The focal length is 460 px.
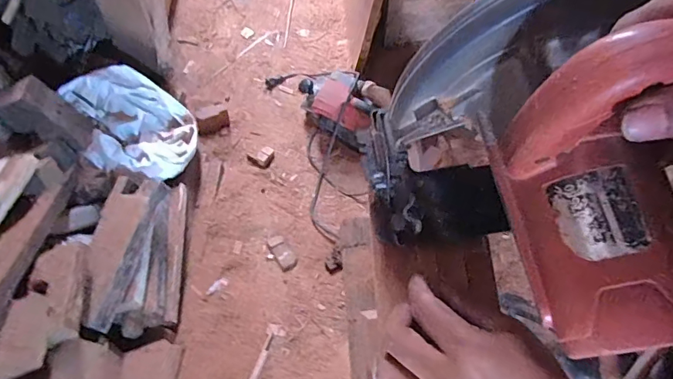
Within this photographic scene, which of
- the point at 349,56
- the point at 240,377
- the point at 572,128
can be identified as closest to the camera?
the point at 572,128

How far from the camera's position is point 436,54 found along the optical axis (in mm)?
307

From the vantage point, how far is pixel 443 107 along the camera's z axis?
0.336 meters

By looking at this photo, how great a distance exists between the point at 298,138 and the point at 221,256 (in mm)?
477

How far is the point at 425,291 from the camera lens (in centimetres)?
34.5

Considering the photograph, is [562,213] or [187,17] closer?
[562,213]

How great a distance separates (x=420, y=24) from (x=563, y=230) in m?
1.338

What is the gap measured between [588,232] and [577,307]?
0.043 m

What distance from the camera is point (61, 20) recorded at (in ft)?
4.754

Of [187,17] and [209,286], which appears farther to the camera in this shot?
[187,17]

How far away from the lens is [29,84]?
1099mm

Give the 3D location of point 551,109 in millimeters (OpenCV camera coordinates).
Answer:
(112, -42, 242)

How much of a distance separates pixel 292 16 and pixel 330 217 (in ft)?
2.761

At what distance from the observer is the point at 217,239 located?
1296 millimetres

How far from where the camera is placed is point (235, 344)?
110.4 centimetres

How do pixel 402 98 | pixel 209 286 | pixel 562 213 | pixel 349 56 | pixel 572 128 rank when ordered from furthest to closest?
1. pixel 349 56
2. pixel 209 286
3. pixel 402 98
4. pixel 562 213
5. pixel 572 128

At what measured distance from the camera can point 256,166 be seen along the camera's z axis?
1480 millimetres

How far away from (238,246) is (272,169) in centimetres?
29.3

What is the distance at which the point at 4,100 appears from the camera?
1055mm

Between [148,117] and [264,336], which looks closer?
[264,336]

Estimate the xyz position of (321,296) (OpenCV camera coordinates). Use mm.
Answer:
(-39, 282, 1222)

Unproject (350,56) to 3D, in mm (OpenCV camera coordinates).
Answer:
(49, -472, 1642)

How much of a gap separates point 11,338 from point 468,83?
0.825 meters
